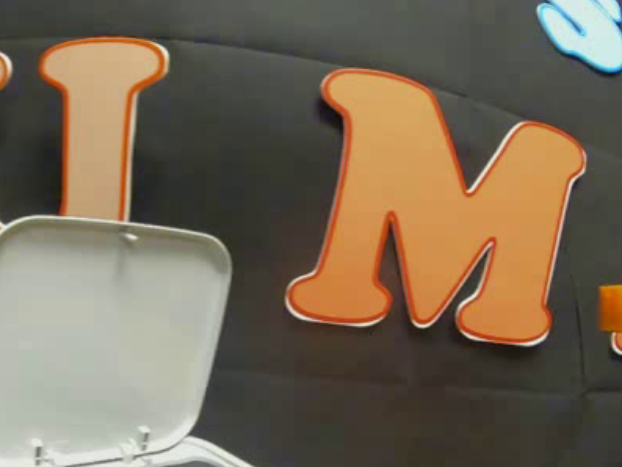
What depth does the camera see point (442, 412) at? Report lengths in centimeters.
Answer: 65.0
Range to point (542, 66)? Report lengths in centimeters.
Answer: 67.0
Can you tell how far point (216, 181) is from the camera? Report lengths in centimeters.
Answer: 56.9
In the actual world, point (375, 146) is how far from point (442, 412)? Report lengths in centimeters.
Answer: 41.3
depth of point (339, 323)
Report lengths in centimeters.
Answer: 59.8
